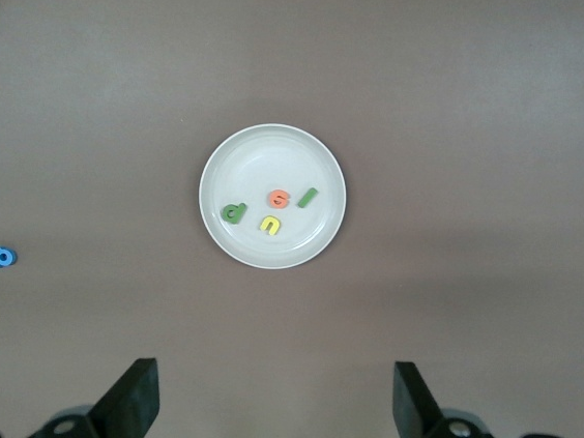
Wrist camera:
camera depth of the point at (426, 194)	56.5 cm.
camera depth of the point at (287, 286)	59.4 cm.
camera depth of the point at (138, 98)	54.3 cm.
